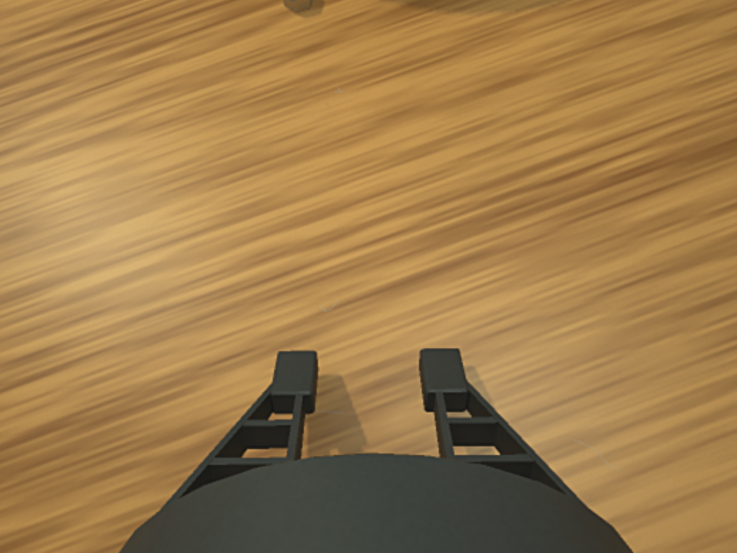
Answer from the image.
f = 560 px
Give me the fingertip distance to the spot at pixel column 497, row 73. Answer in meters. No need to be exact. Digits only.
0.10
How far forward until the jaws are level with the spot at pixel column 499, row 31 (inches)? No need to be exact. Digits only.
4
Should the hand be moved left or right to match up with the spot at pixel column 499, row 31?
right
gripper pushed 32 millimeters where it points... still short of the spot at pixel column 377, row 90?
yes
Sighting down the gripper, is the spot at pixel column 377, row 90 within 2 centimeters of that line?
no
